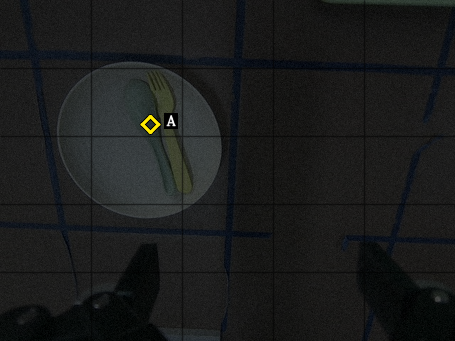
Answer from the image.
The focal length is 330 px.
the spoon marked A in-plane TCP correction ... left by 12 centimetres, up by 4 centimetres
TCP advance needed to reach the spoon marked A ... 25 centimetres
